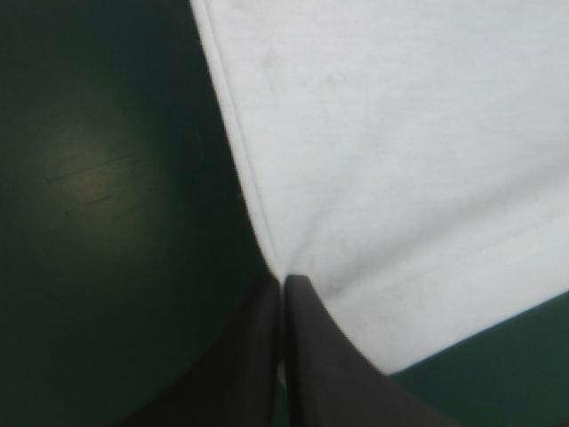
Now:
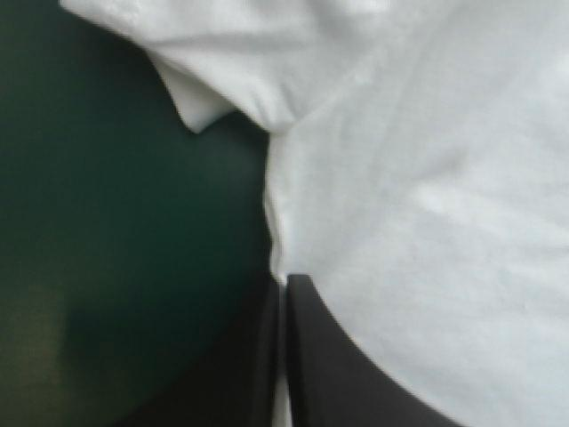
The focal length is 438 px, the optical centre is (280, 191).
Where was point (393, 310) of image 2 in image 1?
out of view
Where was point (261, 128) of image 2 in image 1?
out of view
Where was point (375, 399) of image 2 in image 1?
on the gripper
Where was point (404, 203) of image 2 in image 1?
out of view
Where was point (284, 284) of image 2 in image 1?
on the gripper
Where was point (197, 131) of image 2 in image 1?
out of view
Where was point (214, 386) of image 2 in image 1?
on the gripper
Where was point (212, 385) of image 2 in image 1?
on the gripper
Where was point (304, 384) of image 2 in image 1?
on the gripper
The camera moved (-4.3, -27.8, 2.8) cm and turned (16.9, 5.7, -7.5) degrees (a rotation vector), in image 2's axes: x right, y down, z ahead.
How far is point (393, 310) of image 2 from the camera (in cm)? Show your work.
Match in image 1: out of view, so can't triangulate
Depth by eye ≈ 13.6 cm
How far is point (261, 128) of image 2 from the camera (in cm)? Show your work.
Match in image 1: out of view, so can't triangulate
Depth by eye ≈ 12.9 cm
